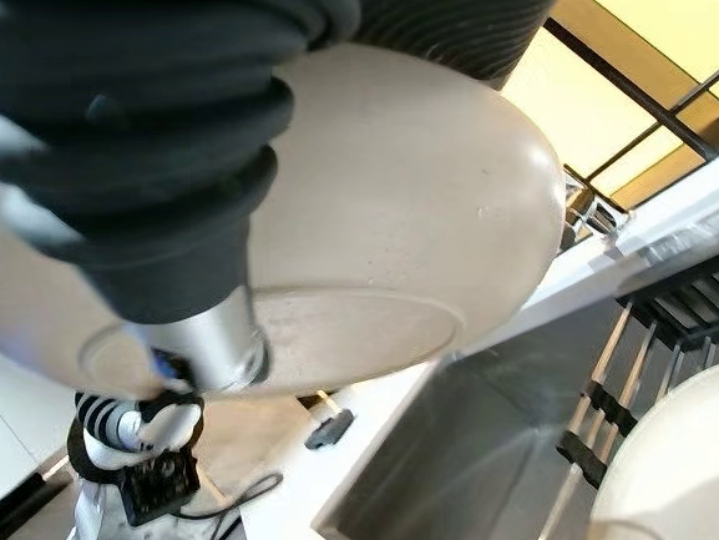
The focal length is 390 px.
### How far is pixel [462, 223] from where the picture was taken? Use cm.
14.3 cm

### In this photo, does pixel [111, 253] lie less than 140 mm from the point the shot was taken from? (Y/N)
Y

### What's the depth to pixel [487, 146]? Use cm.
13.0 cm

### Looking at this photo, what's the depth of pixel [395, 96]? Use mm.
110 mm

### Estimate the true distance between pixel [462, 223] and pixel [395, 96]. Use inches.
2.1 in

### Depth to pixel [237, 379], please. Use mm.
155 mm

